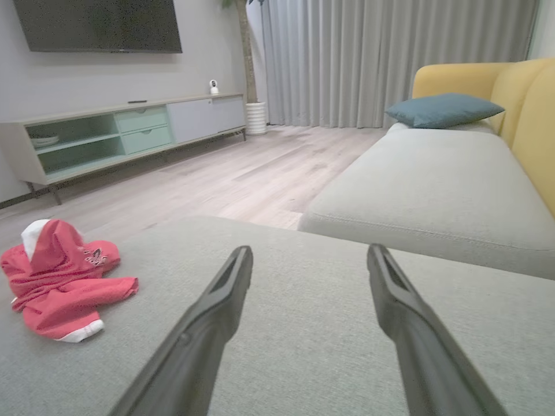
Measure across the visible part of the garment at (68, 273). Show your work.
Physical size ~ 15.5 cm
Endpoints: (24, 322), (98, 241)
Size in pixels = sqrt((98 - 24)**2 + (322 - 241)**2) = 110 px
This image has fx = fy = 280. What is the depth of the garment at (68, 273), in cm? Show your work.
Depth = focal length * physical size / size in pixels = 280 * 15.5 / 110 = 39.5 cm
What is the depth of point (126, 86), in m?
2.272
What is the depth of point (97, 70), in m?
2.053
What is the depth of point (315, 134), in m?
3.384
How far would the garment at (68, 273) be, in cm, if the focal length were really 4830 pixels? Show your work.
Depth = focal length * physical size / size in pixels = 4830 * 15.5 / 110 = 680.6 cm
